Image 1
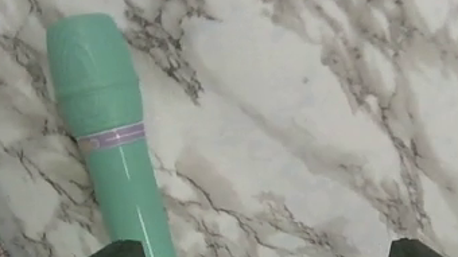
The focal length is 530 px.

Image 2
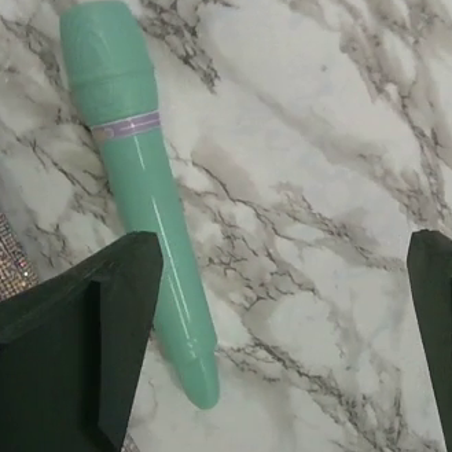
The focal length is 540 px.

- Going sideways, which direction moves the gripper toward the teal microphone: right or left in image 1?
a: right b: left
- b
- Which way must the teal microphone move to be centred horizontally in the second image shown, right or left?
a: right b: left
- a
